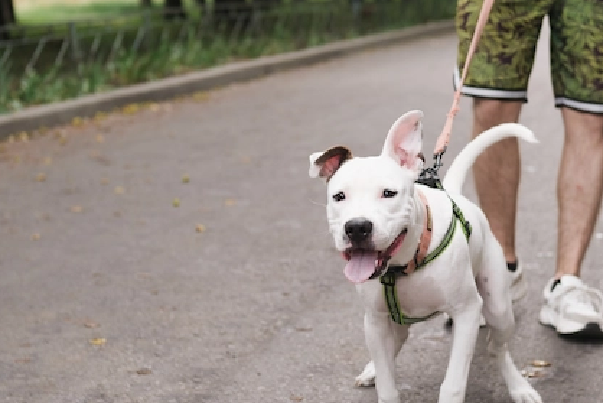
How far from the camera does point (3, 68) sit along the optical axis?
11105 millimetres

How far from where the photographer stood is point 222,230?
600 cm

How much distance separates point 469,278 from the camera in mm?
2954

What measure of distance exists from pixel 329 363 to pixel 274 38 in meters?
14.1

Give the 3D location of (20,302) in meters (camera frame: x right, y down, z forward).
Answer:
(-1.24, 0.45, 4.74)

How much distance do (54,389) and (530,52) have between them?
2156 mm

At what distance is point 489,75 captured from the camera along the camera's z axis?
4.08 m

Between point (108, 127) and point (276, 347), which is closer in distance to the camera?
point (276, 347)

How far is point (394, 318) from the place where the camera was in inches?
116

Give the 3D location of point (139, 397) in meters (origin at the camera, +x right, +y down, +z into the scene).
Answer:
(-0.54, 0.66, 3.58)

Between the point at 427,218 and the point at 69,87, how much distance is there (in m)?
9.28

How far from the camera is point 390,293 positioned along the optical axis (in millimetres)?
2877

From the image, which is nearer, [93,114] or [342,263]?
[342,263]

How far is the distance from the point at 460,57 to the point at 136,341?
1673mm

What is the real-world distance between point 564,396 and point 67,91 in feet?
29.0

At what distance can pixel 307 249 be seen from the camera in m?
5.52

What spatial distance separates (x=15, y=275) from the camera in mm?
5204

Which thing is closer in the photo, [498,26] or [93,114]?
[498,26]

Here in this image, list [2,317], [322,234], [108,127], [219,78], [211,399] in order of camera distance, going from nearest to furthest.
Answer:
1. [211,399]
2. [2,317]
3. [322,234]
4. [108,127]
5. [219,78]

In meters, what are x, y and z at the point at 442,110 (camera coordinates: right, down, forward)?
(1.42, -0.92, 10.83)

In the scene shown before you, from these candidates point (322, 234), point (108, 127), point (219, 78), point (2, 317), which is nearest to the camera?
point (2, 317)

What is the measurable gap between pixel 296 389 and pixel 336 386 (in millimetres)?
138

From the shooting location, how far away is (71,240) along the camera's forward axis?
589 cm
